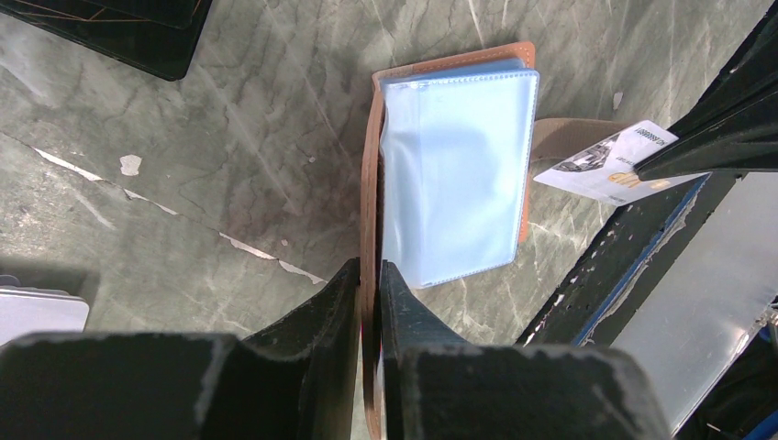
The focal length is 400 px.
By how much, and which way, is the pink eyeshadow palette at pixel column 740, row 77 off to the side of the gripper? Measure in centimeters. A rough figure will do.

Not in frame

Does the pale silver credit card at pixel column 605, row 166 lie closer than 16 cm to the tips of the claw?

Yes

Where in the image do you see the card holder, and how far from the camera (in centimeters)?

column 459, row 174, 17 cm

